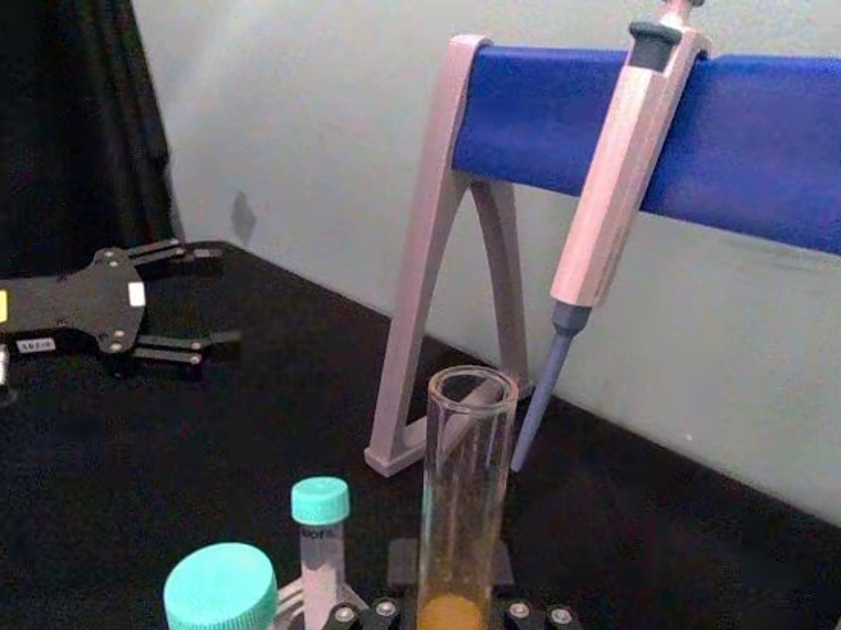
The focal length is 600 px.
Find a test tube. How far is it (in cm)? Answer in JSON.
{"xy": [459, 474], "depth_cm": 11.4}
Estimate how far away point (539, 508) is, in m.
0.396
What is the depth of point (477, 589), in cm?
12.7
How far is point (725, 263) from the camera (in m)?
0.382
